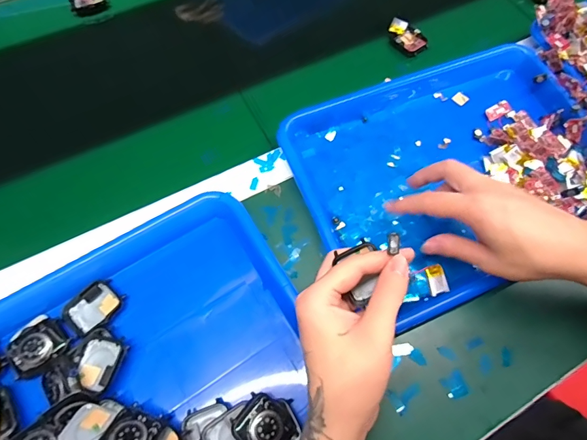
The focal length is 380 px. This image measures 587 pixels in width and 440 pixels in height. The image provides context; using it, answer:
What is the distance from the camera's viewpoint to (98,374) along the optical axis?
342mm

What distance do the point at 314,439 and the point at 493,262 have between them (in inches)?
7.24

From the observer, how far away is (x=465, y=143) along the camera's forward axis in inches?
16.11

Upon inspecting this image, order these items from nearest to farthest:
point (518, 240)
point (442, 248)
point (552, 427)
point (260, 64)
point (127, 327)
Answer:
point (518, 240), point (442, 248), point (127, 327), point (552, 427), point (260, 64)

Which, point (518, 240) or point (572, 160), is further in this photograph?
point (572, 160)

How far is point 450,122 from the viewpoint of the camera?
0.424m

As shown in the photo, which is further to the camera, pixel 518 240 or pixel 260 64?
pixel 260 64

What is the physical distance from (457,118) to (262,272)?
0.928 feet

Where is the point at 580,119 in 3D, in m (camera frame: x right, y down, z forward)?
(0.313, -0.109, 0.375)

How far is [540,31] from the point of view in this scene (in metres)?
0.429

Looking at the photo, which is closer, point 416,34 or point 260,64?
point 416,34

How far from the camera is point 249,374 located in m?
0.348

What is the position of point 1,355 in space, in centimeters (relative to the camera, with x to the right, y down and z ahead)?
(-23.9, 11.3, 35.8)

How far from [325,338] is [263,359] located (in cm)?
12.5

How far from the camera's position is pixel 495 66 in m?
0.439

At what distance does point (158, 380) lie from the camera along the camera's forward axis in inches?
13.61

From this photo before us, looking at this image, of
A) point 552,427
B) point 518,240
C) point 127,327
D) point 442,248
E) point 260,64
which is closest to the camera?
point 518,240

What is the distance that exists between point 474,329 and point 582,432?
0.223 meters

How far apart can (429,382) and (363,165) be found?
0.224 meters

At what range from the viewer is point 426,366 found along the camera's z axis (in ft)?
1.086

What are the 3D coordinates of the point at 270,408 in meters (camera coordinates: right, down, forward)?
(-0.015, 0.147, 0.307)

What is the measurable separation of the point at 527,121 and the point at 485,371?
284mm

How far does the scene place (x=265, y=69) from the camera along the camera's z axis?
3.661 feet
